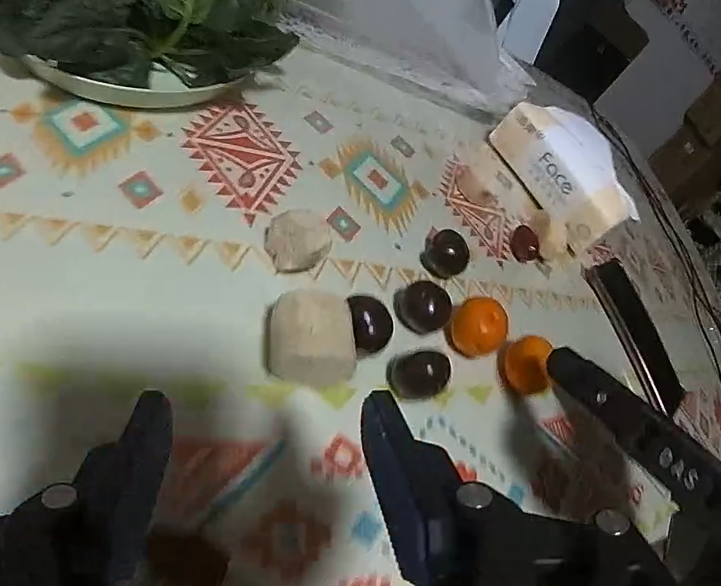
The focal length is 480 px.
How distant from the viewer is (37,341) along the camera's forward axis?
0.15 meters

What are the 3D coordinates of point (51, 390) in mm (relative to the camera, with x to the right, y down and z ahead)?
(-111, 37, 148)

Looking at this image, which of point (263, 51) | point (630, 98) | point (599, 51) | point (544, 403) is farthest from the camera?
point (630, 98)

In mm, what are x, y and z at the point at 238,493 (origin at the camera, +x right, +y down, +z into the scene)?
(-44, 77, 168)

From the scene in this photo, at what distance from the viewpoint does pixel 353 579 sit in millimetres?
173

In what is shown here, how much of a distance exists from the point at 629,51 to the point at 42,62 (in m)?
1.77

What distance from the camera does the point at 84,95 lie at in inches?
8.48

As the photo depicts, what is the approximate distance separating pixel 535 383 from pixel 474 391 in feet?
0.13

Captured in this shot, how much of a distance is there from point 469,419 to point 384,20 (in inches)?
13.13

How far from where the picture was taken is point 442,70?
0.41 m

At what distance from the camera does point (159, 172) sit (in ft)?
0.74

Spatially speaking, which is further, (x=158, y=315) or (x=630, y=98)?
(x=630, y=98)

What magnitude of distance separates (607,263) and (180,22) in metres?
0.41

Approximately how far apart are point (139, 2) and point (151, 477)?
0.784 ft

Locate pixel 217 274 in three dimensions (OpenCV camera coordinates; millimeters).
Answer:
(-65, -8, 213)

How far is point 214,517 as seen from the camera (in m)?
0.16

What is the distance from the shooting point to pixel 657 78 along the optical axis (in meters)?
1.85

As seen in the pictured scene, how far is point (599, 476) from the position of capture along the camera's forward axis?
28.4 cm

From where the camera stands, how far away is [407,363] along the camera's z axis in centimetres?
22.2

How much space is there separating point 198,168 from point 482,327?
0.17 metres

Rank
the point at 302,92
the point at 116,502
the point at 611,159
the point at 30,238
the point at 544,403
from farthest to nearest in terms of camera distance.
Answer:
the point at 611,159 → the point at 302,92 → the point at 544,403 → the point at 30,238 → the point at 116,502

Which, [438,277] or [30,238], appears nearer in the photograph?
[30,238]
